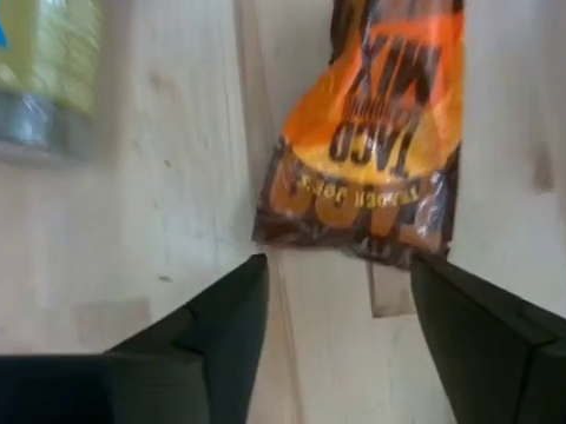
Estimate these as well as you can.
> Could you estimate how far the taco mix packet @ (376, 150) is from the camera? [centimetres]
The camera is 14.5 cm from the taco mix packet @ (376, 150).
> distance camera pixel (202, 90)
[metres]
The depth is 0.162 m.
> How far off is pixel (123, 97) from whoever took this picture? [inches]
6.4 in.
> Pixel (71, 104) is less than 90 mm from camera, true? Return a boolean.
False
